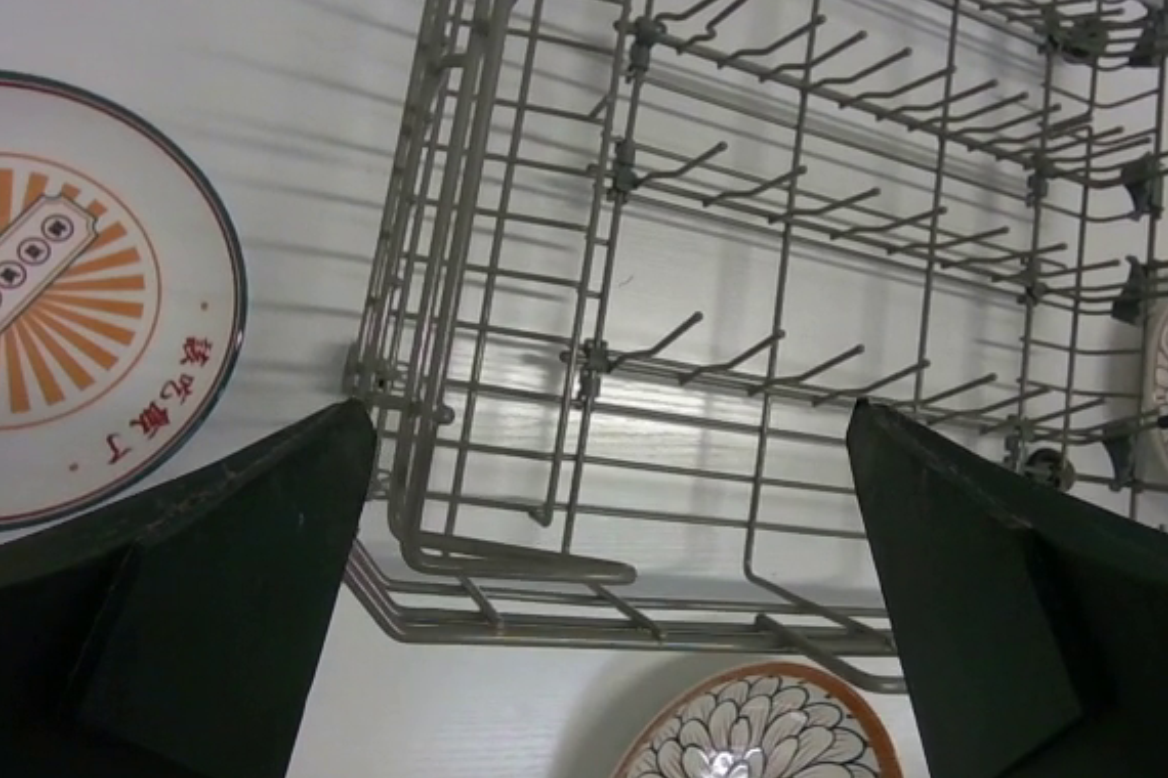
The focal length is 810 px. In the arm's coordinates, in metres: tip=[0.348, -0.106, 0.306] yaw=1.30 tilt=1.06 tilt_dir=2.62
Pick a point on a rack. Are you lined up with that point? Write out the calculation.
Rack: at (609, 469)
Where the gripper would land if it went straight down: (403, 425)
Error right in the picture: about 0.112 m
Error up in the picture: about -0.026 m
Picture right, in the arm's axes = (cos(yaw), sin(yaw)) = (cos(1.30), sin(1.30)) = (0.267, 0.964)
Picture up, in the arm's axes = (-sin(yaw), cos(yaw)) = (-0.964, 0.267)
Move = error right * picture right + error up * picture up = 0.112 * (0.267, 0.964) + (-0.026) * (-0.964, 0.267) = (0.055, 0.101) m
Goal = tip + move = (0.348, -0.106) + (0.055, 0.101) = (0.403, -0.005) m
Distance to move = sqrt(0.055^2 + 0.101^2) = 0.115 m
Lined up (within 0.02 m)? 0.115 >= 0.02, so no
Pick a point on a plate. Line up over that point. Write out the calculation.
Plate: at (765, 733)
Where the gripper would land if it went straight down: (403, 425)
Error right in the picture: about 0.216 m
Error up in the picture: about -0.187 m
Picture right, in the arm's axes = (cos(yaw), sin(yaw)) = (cos(1.30), sin(1.30)) = (0.267, 0.964)
Picture up, in the arm's axes = (-sin(yaw), cos(yaw)) = (-0.964, 0.267)
Move = error right * picture right + error up * picture up = 0.216 * (0.267, 0.964) + (-0.187) * (-0.964, 0.267) = (0.238, 0.158) m
Goal = tip + move = (0.348, -0.106) + (0.238, 0.158) = (0.586, 0.052) m
Distance to move = sqrt(0.238^2 + 0.158^2) = 0.286 m
Lined up to begin with (within 0.02 m)? 0.286 >= 0.02, so no
